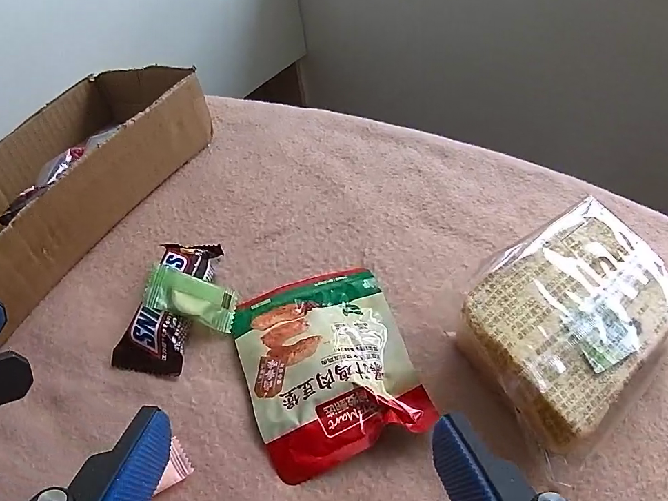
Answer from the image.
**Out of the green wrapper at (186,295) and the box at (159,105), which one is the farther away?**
The box is more distant.

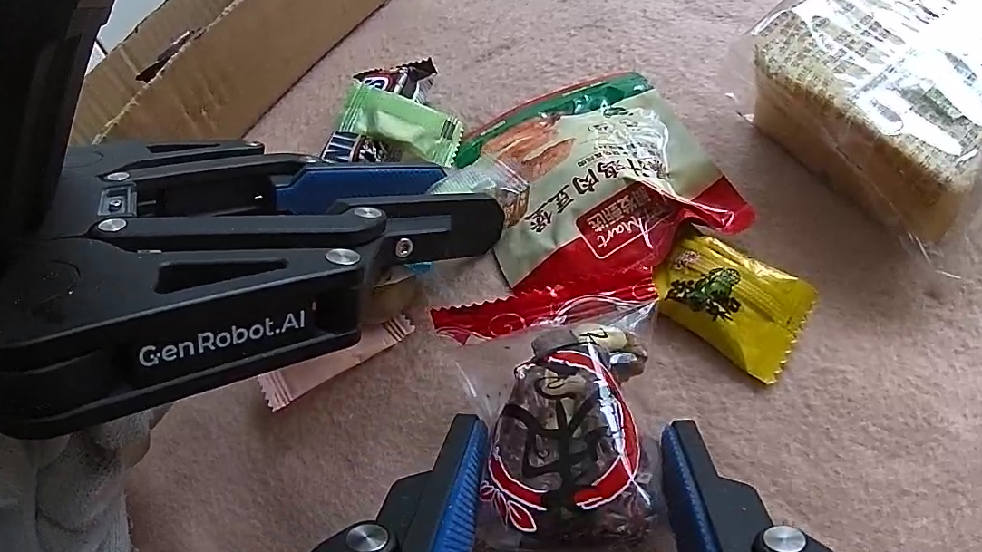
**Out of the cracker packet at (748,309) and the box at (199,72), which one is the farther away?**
The box is more distant.

